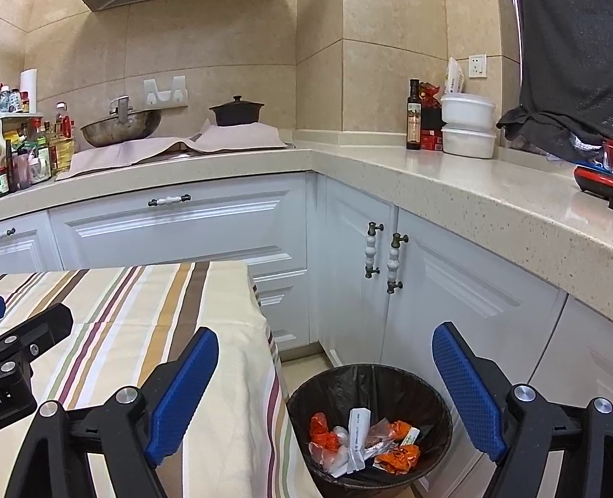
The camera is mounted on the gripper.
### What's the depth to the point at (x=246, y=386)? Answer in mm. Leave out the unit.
301

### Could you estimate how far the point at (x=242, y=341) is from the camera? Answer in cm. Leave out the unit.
37

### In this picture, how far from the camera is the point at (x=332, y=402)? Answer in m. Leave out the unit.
0.53

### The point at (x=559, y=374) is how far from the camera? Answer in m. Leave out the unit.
0.25

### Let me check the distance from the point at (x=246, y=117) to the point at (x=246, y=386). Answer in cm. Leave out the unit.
93

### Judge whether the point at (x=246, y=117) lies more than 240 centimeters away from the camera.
No.

